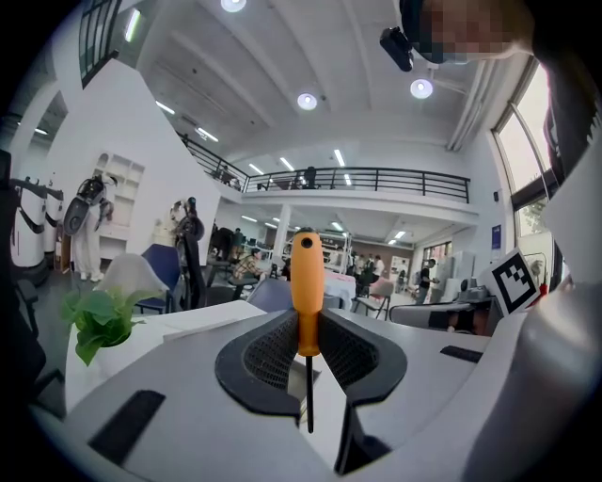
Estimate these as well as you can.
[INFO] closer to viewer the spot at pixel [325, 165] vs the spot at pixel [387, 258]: the spot at pixel [387, 258]
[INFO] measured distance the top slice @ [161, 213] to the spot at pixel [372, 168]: not in view
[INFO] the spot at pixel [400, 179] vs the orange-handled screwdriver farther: the spot at pixel [400, 179]
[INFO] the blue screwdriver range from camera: not in this picture
